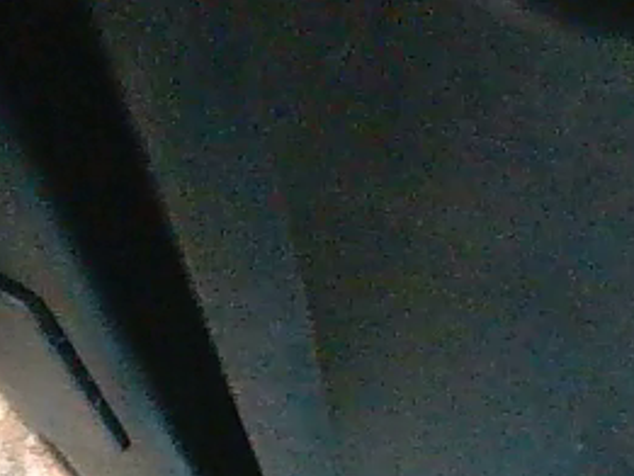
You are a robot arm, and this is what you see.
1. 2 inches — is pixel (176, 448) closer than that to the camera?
nope
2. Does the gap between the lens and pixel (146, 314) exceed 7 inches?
nope
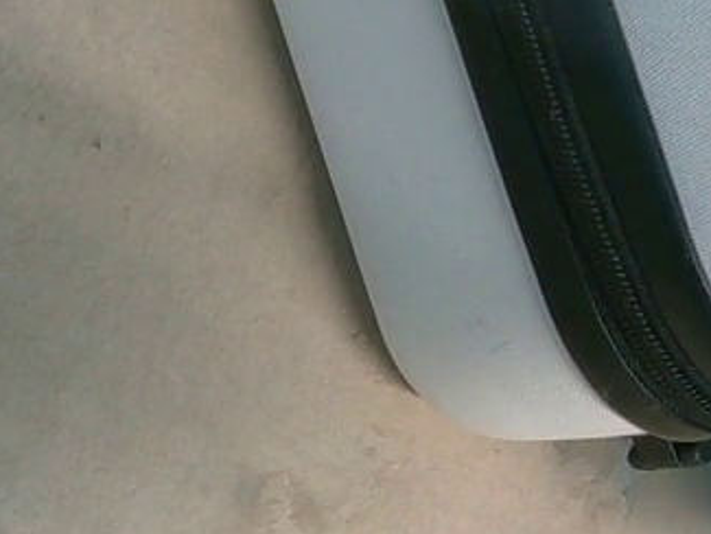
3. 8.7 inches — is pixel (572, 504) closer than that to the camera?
nope
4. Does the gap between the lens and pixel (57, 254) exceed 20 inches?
nope
